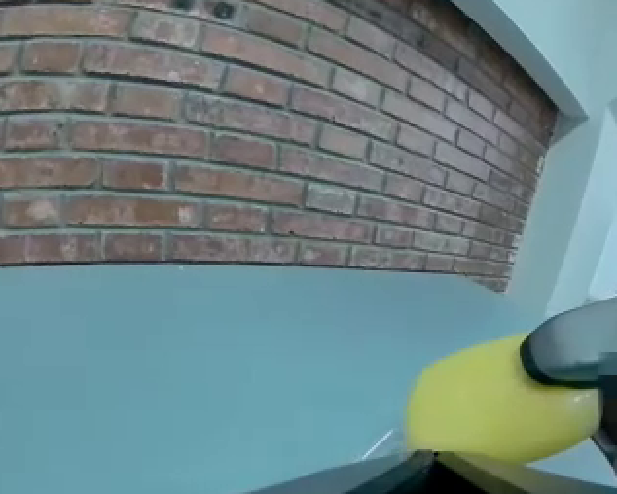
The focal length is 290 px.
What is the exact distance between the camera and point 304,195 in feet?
2.019

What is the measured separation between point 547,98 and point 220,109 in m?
1.023

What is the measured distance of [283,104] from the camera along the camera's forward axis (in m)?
0.559

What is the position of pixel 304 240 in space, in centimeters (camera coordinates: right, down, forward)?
(-0.8, -1.4, 63.9)

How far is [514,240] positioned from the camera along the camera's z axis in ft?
2.966

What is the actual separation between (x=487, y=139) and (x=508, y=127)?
11.4cm

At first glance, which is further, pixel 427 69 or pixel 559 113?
pixel 559 113

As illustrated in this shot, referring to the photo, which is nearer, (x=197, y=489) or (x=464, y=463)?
(x=464, y=463)

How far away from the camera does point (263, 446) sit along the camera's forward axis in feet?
0.671

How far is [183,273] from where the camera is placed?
1.710 ft

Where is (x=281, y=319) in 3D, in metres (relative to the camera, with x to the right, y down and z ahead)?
(-0.040, 0.097, 0.406)

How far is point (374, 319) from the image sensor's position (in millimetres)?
441

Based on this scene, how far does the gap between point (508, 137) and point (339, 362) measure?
2.876ft

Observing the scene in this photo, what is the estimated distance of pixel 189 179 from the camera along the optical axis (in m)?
0.539

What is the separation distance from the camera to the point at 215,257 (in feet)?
1.911

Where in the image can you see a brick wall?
(150, 111)

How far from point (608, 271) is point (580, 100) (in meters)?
1.730

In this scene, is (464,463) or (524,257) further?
(524,257)
